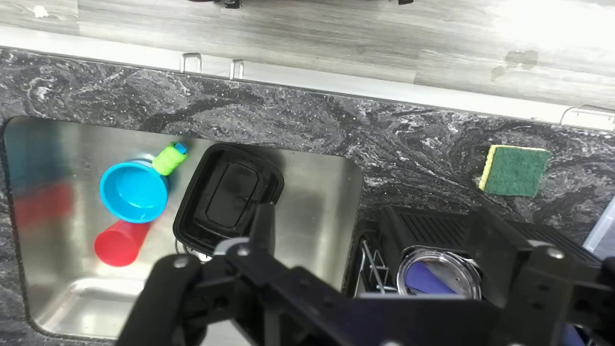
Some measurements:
1. Would a robot that believes the sponge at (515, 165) is further right than the blue cup at (133, 186) in this view be mistaken?
No
2. To increase the gap between the red cup at (118, 243) and the sponge by moving only the red cup at (118, 243), do I sweep it left or right in the image?
Left
3. Cropping away the half of the image with the blue cup at (133, 186), which half would be kept, right or left?
Right
4. If this photo were printed on thin paper, held up to a light and viewed from the back, on which side would the red cup at (118, 243) be: left or right?
Right
